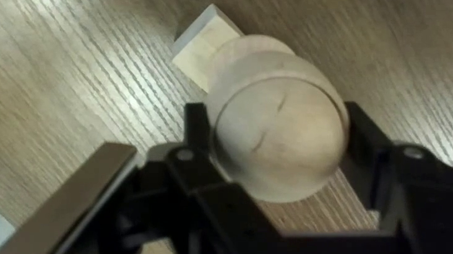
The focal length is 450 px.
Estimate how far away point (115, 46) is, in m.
0.232
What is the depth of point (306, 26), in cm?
23.0
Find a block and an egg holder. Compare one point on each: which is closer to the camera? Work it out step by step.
Block: pixel (205, 48), depth ≈ 20.4 cm
Egg holder: pixel (281, 135), depth ≈ 14.3 cm
Comparison: 14.3 < 20.4
Answer: egg holder
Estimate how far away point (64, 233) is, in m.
0.091
